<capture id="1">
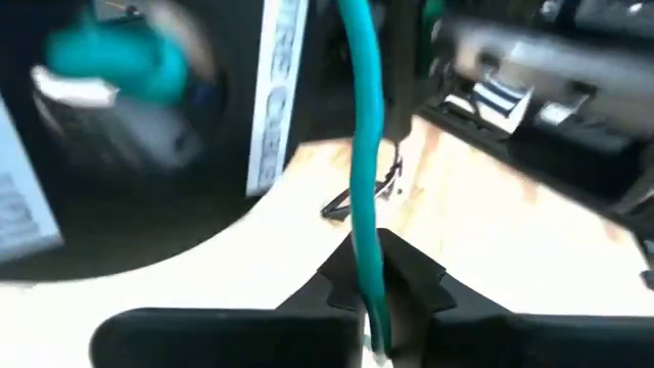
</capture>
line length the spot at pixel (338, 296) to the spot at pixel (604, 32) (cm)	7.9
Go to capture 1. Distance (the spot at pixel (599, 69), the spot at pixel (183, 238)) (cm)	9.1
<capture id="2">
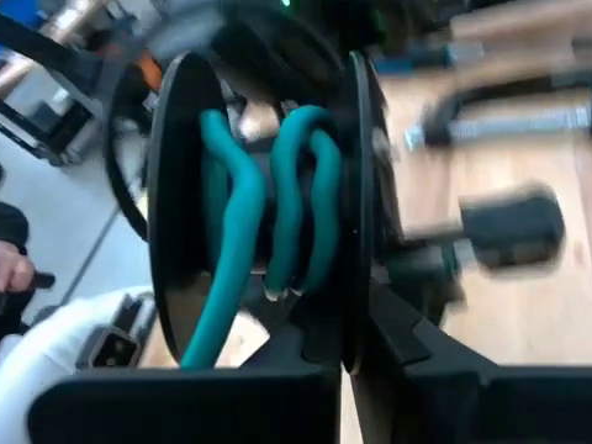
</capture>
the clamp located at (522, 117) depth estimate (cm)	33.7
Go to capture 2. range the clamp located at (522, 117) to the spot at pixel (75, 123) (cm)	404.1
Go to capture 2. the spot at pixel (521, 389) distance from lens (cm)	3.4
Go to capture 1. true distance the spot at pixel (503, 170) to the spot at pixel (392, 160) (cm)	20.5
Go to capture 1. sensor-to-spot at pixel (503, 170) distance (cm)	49.9
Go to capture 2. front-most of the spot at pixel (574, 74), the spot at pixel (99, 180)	spot at pixel (574, 74)
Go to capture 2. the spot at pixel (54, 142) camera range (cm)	350.6
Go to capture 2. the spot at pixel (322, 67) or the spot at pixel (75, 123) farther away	spot at pixel (75, 123)
